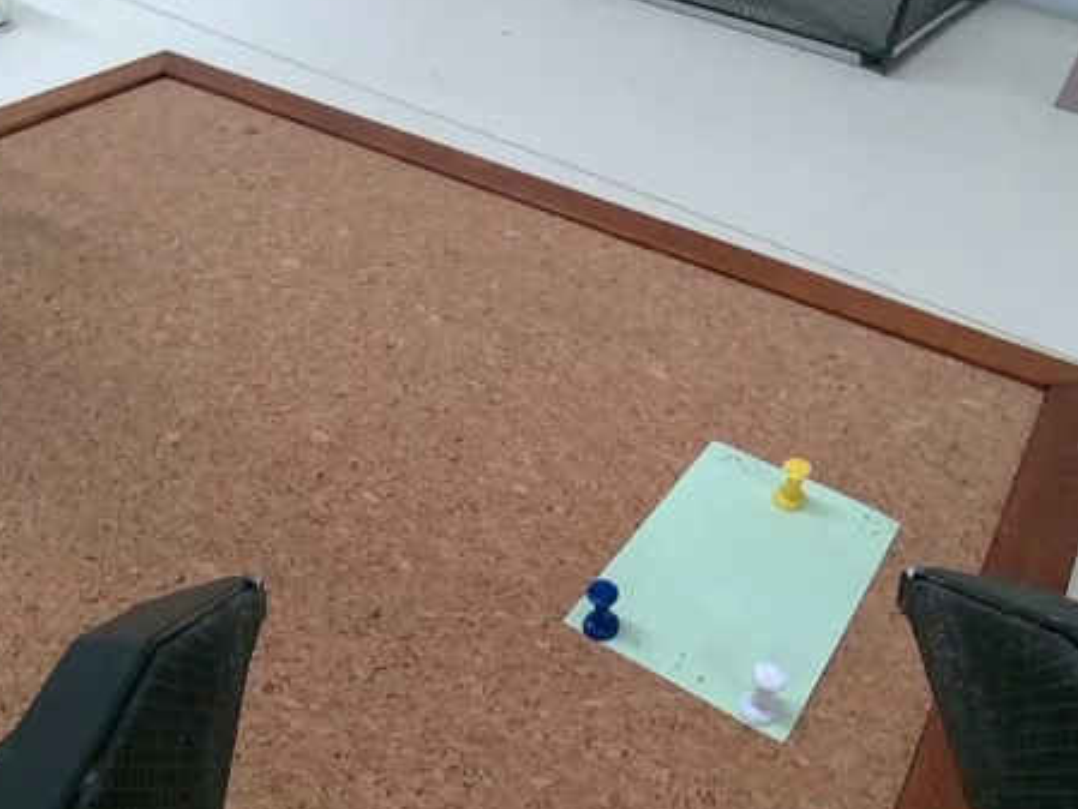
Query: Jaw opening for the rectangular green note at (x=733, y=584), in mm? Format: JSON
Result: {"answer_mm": 50}
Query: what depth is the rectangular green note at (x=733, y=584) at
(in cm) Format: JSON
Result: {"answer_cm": 20.9}
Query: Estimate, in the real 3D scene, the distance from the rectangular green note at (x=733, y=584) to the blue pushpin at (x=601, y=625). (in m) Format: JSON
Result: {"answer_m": 0.035}
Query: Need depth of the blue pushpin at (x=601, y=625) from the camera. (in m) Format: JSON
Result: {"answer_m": 0.196}
